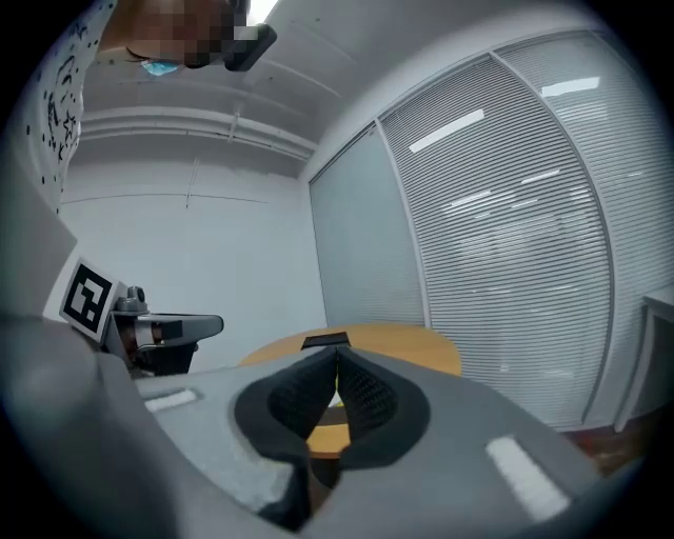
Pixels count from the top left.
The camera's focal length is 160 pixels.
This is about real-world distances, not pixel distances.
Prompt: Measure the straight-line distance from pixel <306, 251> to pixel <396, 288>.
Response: About 121 cm

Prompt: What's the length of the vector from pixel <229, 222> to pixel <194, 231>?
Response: About 38 cm

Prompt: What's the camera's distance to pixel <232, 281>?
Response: About 142 cm

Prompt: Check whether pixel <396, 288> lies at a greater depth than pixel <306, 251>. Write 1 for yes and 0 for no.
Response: 0

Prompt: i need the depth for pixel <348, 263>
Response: About 148 cm

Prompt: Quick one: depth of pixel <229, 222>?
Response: About 150 cm

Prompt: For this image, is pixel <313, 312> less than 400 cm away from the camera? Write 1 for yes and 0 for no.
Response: 1

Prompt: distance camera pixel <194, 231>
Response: About 127 cm

